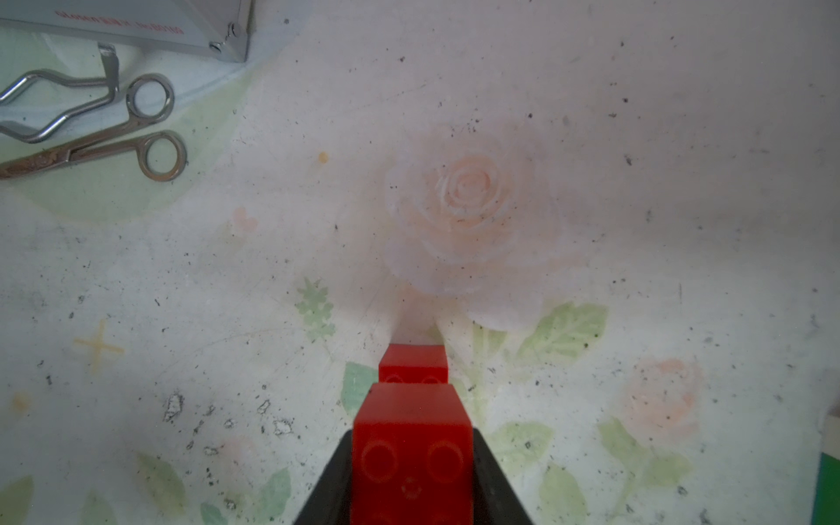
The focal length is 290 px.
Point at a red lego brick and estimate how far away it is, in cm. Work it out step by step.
Position in the image: (412, 429)
Edges: (351, 453), (472, 454)
Size in the image = sqrt((472 - 351)**2 + (454 - 453)**2) = 121 px
Physical size ~ 3.1 cm
Depth = focal length * physical size / size in the image = 290 * 3.1 / 121 = 7.4 cm
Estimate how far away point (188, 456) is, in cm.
18.1
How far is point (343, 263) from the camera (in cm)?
17.4
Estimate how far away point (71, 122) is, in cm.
18.3
